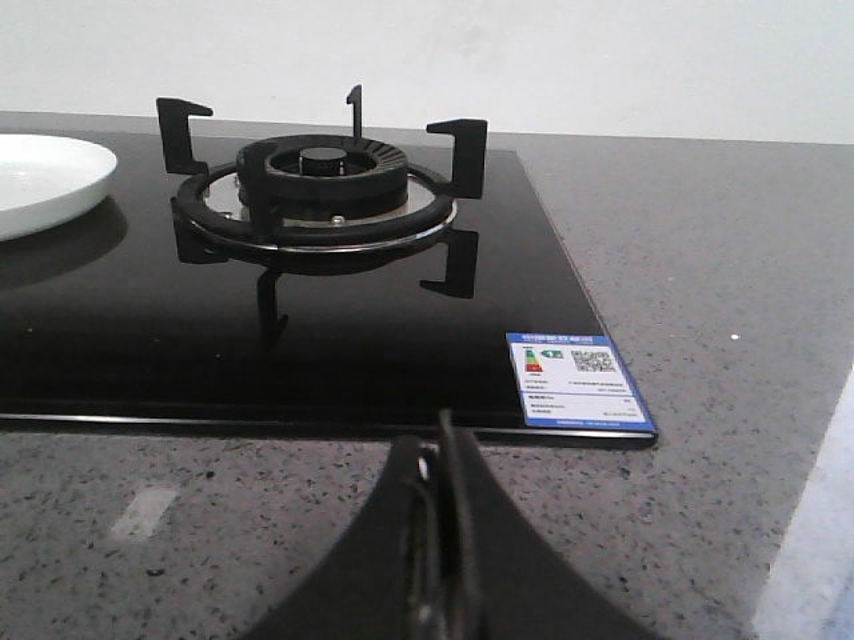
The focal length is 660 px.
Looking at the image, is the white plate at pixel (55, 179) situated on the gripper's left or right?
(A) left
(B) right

A

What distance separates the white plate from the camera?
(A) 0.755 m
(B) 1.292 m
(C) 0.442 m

C

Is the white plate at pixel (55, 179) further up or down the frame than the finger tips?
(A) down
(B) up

B

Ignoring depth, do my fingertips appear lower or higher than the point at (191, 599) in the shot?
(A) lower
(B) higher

B

